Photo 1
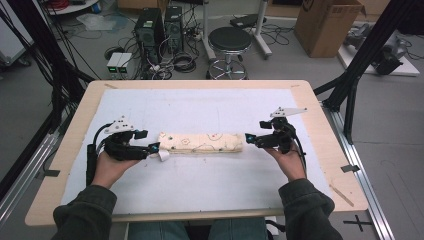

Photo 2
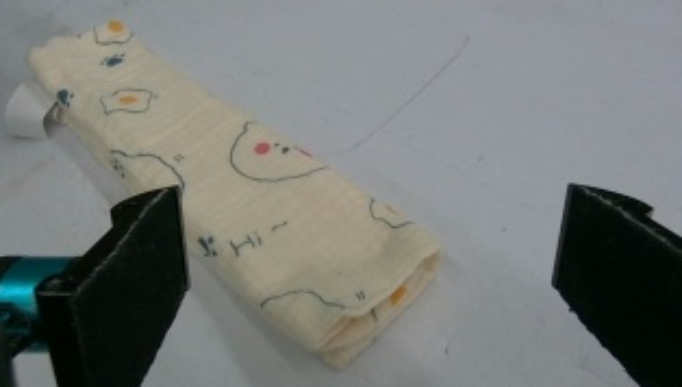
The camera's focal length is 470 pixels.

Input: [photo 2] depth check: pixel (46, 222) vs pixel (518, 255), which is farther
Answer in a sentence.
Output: Between pixel (46, 222) and pixel (518, 255), the one lying at greater depth is pixel (46, 222).
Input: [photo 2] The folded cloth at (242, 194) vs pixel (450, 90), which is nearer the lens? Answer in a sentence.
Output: Between the folded cloth at (242, 194) and pixel (450, 90), the one closer to the camera is the folded cloth at (242, 194).
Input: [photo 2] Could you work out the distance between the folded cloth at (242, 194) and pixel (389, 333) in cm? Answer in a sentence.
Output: Measured in 3D, the distance from the folded cloth at (242, 194) to pixel (389, 333) is 9.0 cm.
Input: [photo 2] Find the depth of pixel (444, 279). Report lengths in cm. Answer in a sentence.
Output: In camera coordinates, pixel (444, 279) has a depth of 20.1 cm.
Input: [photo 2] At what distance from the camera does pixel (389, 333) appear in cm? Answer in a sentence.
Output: Seen from the camera, pixel (389, 333) lies at a depth of 18.9 cm.
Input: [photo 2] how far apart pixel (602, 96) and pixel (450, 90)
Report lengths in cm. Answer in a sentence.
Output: As the crow flies, pixel (602, 96) to pixel (450, 90) is 7.8 cm.
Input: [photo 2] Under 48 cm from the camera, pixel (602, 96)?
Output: Yep.
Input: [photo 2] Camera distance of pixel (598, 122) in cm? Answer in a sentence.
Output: The z-distance from the camera to pixel (598, 122) is 24.3 cm.
